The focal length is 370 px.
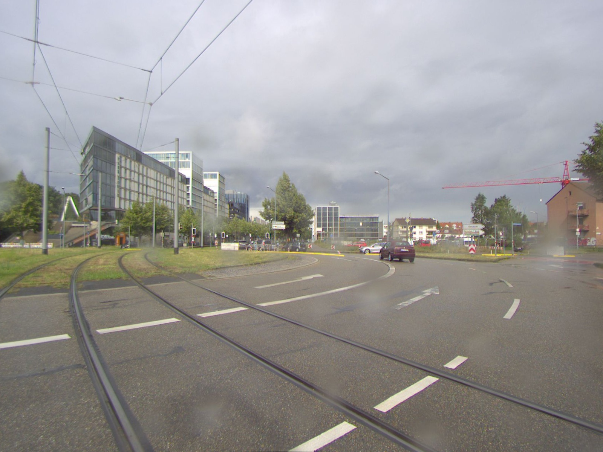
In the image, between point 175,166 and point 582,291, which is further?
point 175,166

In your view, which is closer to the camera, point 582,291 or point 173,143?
point 582,291

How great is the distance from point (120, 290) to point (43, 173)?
69.6 ft

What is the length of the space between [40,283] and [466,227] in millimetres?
32478

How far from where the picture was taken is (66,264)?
1626cm

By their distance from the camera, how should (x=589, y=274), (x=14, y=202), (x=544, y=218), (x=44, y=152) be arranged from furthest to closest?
(x=544, y=218)
(x=14, y=202)
(x=44, y=152)
(x=589, y=274)

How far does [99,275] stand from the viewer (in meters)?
11.5

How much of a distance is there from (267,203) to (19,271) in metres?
51.3

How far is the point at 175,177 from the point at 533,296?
24875mm

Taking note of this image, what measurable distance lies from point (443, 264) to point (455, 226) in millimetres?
3382

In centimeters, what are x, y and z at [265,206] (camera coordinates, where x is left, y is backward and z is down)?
(628, -6328, -327)

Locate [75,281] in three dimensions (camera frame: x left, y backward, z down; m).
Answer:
(6.76, -10.74, 1.58)

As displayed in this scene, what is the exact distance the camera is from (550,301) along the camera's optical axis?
894 centimetres

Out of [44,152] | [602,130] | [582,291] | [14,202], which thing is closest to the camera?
[582,291]

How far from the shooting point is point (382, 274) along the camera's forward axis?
47.2 ft

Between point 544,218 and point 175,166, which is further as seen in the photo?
point 544,218

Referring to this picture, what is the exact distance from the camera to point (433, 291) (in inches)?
403

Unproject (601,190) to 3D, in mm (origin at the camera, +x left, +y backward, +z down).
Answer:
(-18814, -24331, -2174)

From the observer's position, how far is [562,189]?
77665 mm

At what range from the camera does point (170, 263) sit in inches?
668

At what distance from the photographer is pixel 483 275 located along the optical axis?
33175 mm

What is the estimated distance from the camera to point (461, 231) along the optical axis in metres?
34.0

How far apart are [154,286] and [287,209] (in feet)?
200
